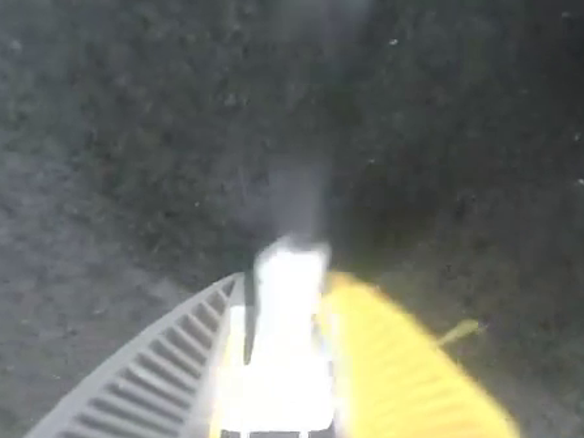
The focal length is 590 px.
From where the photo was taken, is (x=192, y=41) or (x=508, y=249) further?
(x=508, y=249)

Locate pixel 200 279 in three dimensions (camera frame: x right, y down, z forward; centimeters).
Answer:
(-1.8, 1.2, 11.7)

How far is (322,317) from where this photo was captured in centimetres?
11.4

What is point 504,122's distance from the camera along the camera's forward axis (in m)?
0.101

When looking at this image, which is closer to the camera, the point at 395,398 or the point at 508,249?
the point at 395,398

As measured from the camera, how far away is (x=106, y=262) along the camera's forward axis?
0.374 ft

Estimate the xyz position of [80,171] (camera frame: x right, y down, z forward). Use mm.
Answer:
(-36, -8, 104)

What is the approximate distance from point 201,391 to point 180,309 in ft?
0.071

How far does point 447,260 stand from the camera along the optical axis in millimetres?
116

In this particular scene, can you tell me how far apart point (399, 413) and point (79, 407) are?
4.7 cm

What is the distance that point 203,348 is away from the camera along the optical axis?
0.338 feet

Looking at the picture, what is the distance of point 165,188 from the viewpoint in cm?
10.7

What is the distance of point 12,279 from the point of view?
0.378 ft

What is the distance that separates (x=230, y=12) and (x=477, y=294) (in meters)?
0.073

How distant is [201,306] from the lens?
0.374 ft
